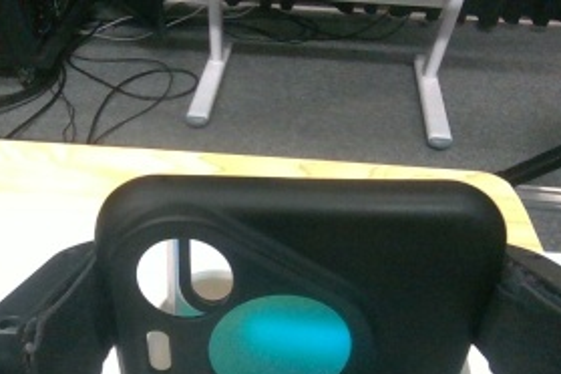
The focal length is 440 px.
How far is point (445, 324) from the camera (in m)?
0.087
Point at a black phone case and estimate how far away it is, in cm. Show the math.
Pixel: (304, 332)
Edges: (115, 329), (475, 329)
Size in pixels = 475 - 115 = 360 px
Physical size ~ 7.3 cm
Distance = focal length * physical size / size in pixels = 440 * 7.3 / 360 = 8.9 cm
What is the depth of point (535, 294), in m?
0.075
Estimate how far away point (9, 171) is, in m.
0.340
